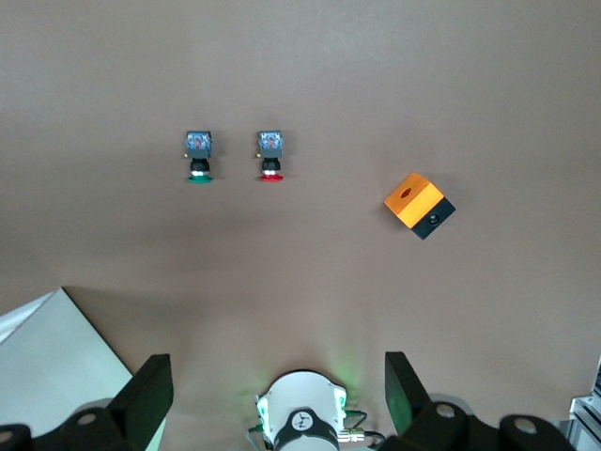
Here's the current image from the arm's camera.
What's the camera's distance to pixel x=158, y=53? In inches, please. Around 20.5in.
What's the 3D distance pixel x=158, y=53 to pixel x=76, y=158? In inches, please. 8.2in
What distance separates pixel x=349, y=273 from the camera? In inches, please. That's 26.7in.
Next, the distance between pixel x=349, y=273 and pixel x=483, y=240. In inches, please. About 10.1in apart.
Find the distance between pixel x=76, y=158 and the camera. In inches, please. About 22.2in from the camera.
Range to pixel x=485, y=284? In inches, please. It's roughly 27.9in from the lens.
